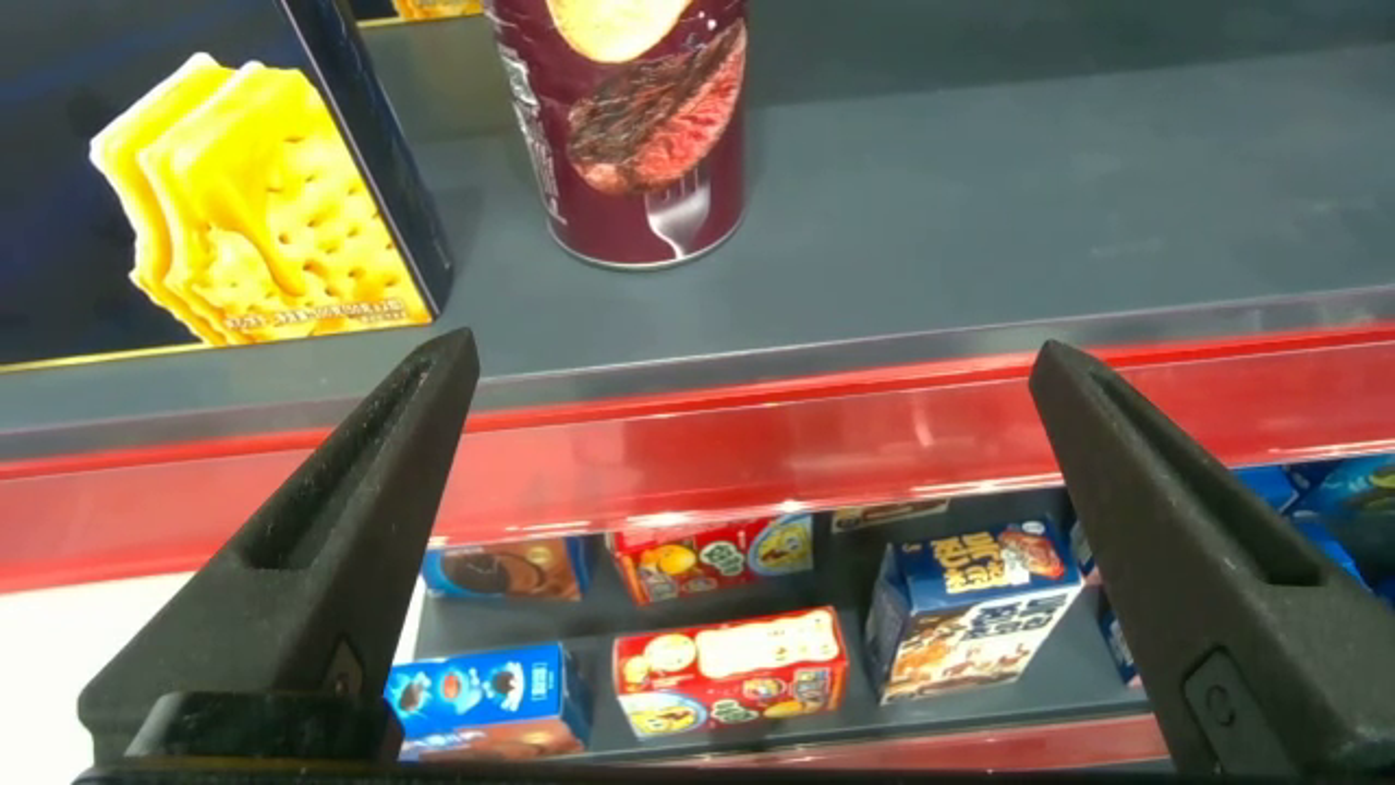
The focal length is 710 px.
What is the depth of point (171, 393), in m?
0.191
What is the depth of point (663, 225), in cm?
20.4
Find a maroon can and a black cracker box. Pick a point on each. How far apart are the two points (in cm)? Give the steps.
Maroon can: at (622, 66), depth ≈ 17.1 cm
Black cracker box: at (221, 221), depth ≈ 17.4 cm
Difference across the image ≈ 10.6 cm
Depth difference = 17.4 - 17.1 = 0.3 cm
Total distance = √(difference across the image² + depth difference²) = √(10.6² + 0.3²) = 10.6 cm
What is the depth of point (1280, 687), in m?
0.069
